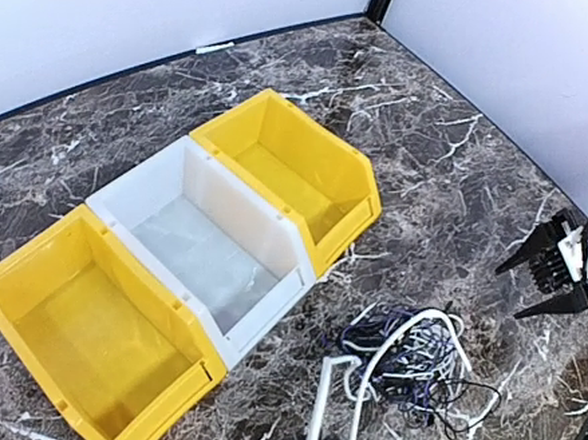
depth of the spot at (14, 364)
33.9 centimetres
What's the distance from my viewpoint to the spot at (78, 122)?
50.8 centimetres
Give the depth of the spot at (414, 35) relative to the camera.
83.3 centimetres
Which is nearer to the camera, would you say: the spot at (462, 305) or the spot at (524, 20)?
the spot at (462, 305)
